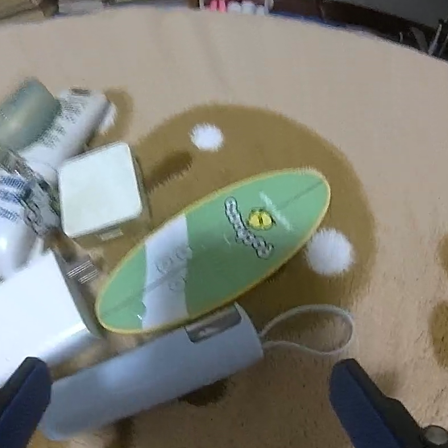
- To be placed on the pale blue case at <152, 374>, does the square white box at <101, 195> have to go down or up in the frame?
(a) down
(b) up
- a
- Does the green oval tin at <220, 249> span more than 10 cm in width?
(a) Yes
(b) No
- b
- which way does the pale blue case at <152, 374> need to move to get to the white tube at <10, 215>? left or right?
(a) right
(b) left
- b
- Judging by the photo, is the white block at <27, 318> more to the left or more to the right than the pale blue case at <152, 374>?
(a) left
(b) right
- a
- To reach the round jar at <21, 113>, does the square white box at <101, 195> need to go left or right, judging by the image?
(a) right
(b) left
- b
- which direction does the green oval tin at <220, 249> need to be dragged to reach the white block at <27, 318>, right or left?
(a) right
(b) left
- b
